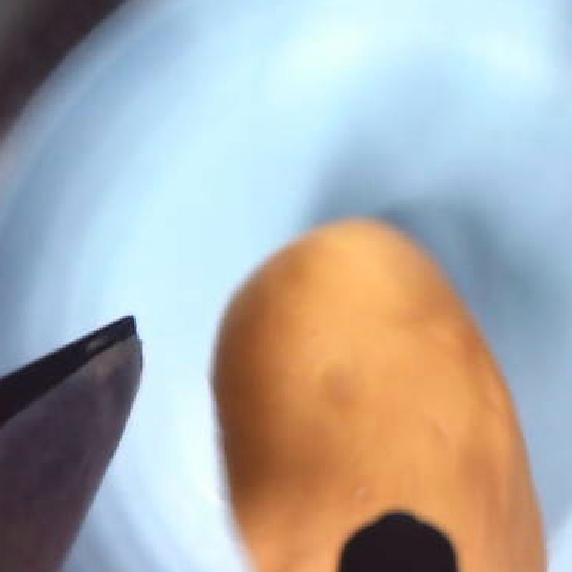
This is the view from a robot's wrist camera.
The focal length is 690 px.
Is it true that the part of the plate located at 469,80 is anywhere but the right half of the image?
No.
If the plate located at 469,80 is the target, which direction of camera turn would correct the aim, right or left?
Right.
